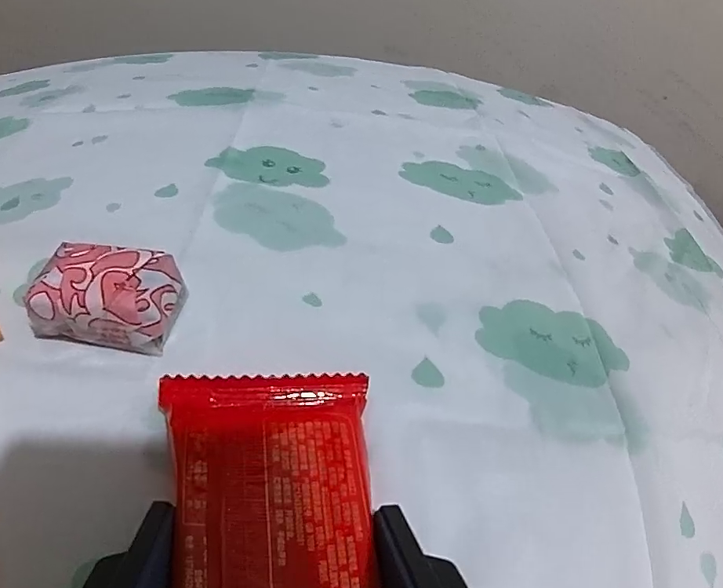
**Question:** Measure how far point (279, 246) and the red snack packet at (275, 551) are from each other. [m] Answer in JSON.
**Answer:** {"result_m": 0.132}

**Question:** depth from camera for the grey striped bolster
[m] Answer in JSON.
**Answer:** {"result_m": null}

